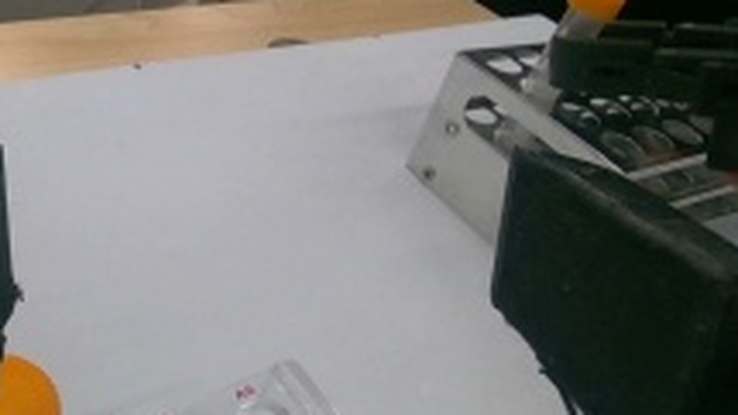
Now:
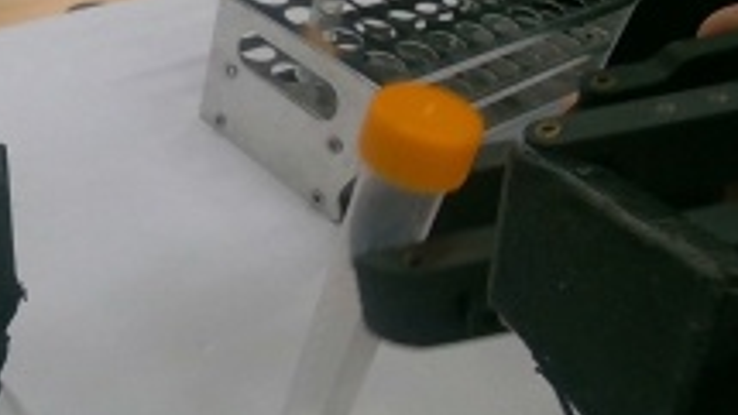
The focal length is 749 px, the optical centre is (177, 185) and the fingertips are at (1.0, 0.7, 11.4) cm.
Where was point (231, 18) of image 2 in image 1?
[462, 79]
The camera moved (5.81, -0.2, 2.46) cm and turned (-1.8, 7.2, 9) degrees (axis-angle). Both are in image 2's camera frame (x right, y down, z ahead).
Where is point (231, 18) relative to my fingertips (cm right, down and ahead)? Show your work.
Match in image 1: (462, 79)
Lens distortion: small
Without the rotation = (462, 79) rotated by (1.8, -7.2, -9) degrees = (339, 25)
Parallax in x = 339 - 231 = 108 px
Pixels from centre = 339 - 177 = 162 px
Depth = (focal length * move right - pixels from centre * move ahead) / parallax = (749 * 5.81 - 162 * 2.46) / 108 = (4351.69 - 398.52) / 108 = 3953.17 / 108 = 36.6 cm
Right of the camera = (x - centre x) * depth / focal length = (231 - 177) * 36.6 / 749 = 2.6 cm
Down from the camera = (y - centre y) * depth / focal length = (18 - 185) * 36.6 / 749 = -8.2 cm
From the fingertips = (right, down, depth) - fingertips = (2.6, -8.2, 36.6) - (1.0, 0.7, 11.4) = (1.6, -8.9, 25.2) cm
Is that point where the fingertips would close? no
